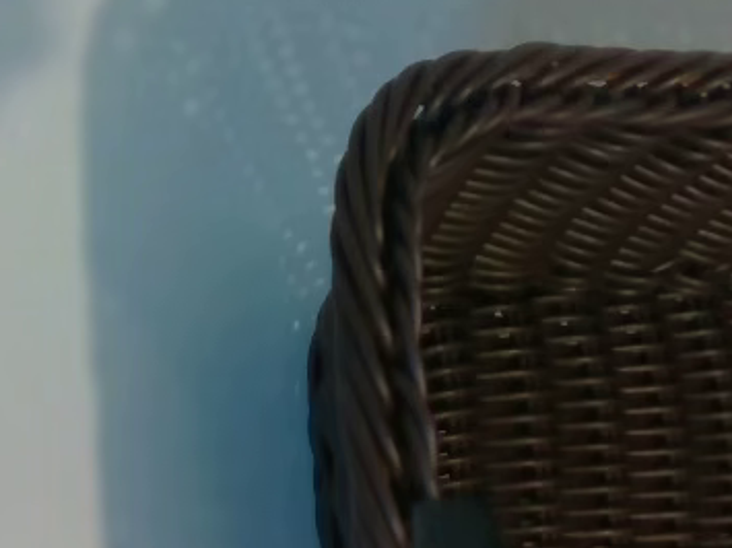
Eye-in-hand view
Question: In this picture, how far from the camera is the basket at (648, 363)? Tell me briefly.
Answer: 6.5 inches.

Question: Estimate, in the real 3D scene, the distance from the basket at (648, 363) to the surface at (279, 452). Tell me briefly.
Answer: About 2.3 inches.

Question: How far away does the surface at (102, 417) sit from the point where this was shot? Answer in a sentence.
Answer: It's 5.3 inches away.

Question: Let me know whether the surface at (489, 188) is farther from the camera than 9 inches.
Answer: no

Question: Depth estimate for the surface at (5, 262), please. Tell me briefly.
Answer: Estimated at 5.2 inches.

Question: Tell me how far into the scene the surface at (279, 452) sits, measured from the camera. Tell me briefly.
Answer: About 5.8 inches from the camera.

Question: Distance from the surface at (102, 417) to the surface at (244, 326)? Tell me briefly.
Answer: ~0.9 inches

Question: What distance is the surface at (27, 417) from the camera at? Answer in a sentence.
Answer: It's about 5.2 inches away.

